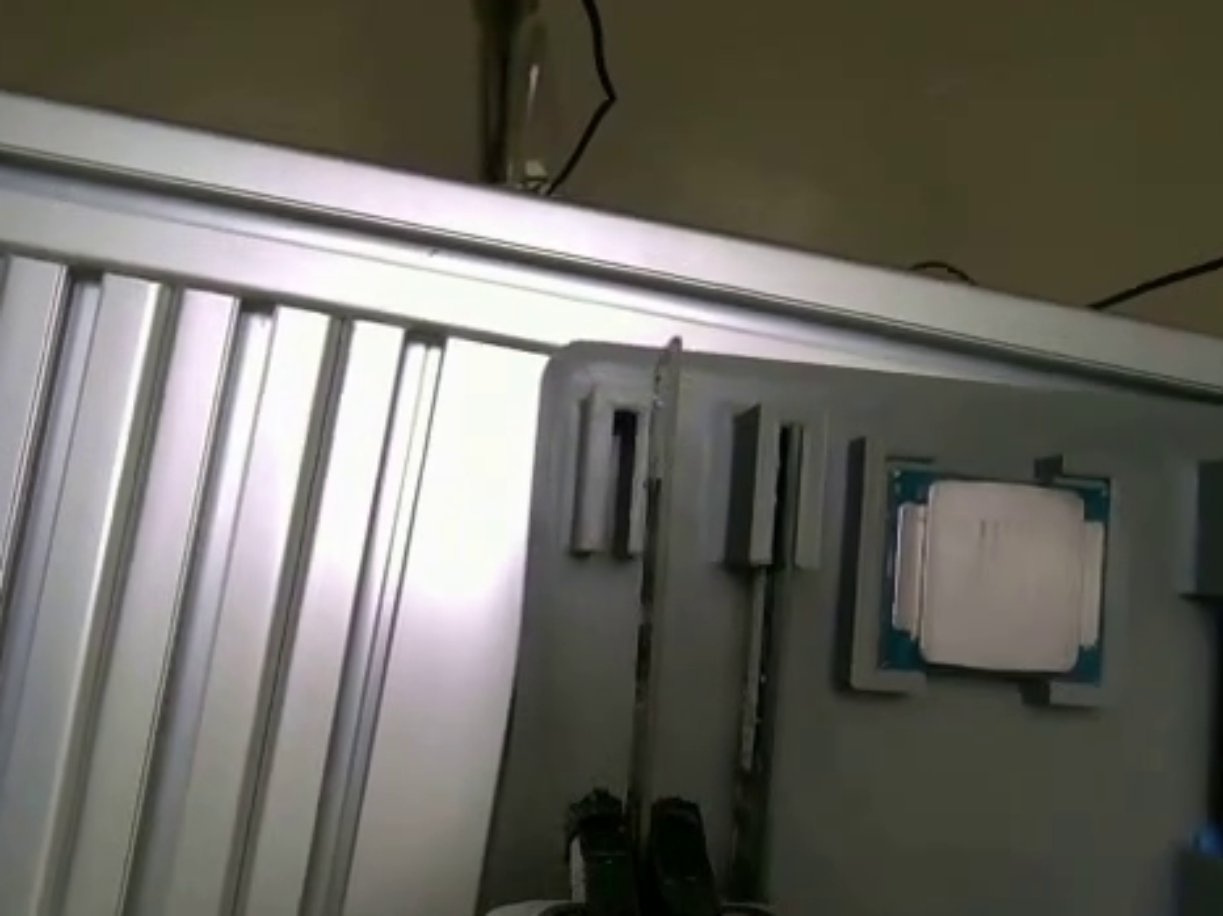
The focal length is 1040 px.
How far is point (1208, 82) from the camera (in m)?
1.220
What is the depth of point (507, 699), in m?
0.238
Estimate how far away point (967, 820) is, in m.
0.235
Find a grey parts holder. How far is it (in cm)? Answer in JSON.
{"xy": [988, 809], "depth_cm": 23.6}
